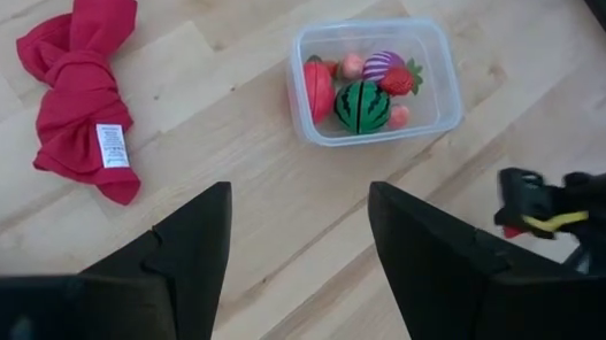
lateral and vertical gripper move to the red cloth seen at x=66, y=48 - Left by 8.2 inches, then up by 0.5 inches
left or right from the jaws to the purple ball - Right
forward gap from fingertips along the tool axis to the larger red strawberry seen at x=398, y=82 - 11.7 inches
